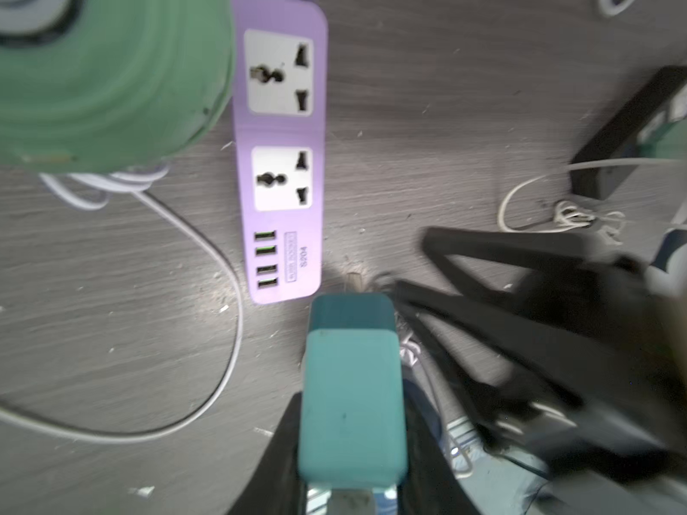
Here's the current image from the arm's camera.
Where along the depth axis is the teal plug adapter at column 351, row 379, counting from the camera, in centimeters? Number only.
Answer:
7.0
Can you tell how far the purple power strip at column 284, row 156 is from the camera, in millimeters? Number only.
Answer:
157
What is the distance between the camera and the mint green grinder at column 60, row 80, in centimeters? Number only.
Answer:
5.5
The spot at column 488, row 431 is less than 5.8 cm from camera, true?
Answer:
no
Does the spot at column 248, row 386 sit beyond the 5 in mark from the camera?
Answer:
yes
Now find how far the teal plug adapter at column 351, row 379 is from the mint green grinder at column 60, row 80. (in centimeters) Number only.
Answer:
8.3
